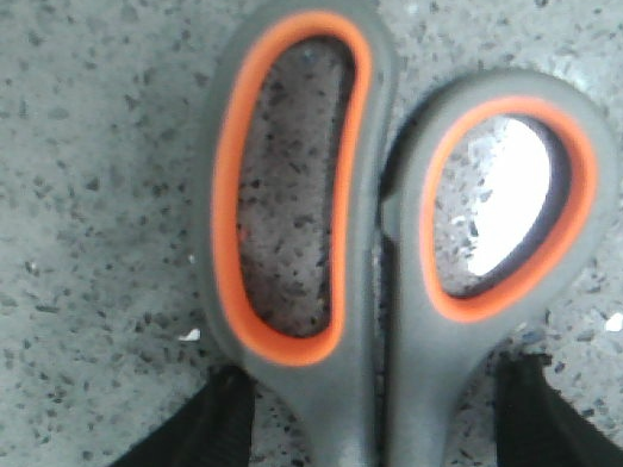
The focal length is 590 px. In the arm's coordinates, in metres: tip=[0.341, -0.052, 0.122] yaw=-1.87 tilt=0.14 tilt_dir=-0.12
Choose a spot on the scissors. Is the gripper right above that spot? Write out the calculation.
Scissors: pixel (441, 331)
Where the gripper would land: (380, 412)
Gap right in the image ≈ 0.011 m
Gap up in the image ≈ 0.017 m
Image right, in the arm's axes = (cos(yaw), sin(yaw)) = (cos(-1.87), sin(-1.87)) = (-0.295, -0.956)
Image up, in the arm's axes = (-sin(yaw), cos(yaw)) = (0.956, -0.295)
Move = gap right * image right + gap up * image up = 0.011 * (-0.295, -0.956) + 0.017 * (0.956, -0.295) = (0.013, -0.016) m
Target = tip + move = (0.341, -0.052) + (0.013, -0.016) = (0.354, -0.068) m
Length of the move = sqrt(0.013^2 + (-0.016)^2) = 0.021 m
Lined up (within 0.02 m)? 0.021 >= 0.02, so no
